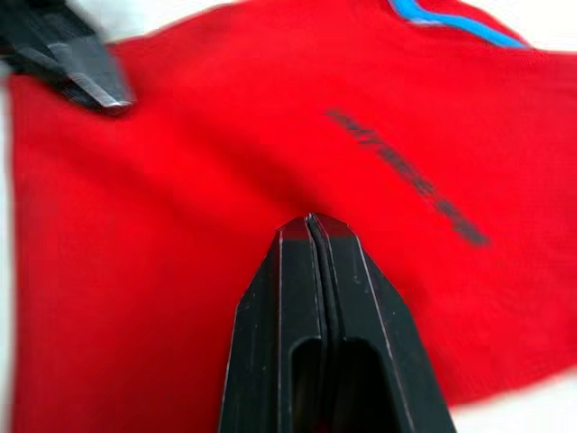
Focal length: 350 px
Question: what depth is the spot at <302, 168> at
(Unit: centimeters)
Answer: 10.8 cm

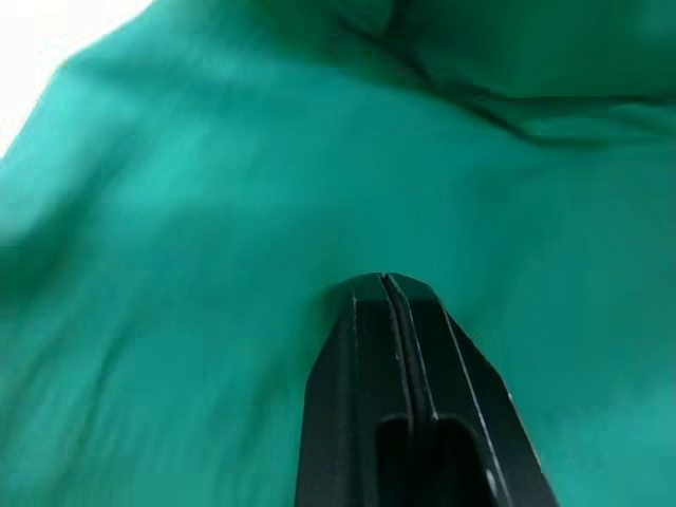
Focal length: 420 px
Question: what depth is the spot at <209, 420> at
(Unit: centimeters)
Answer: 7.9 cm

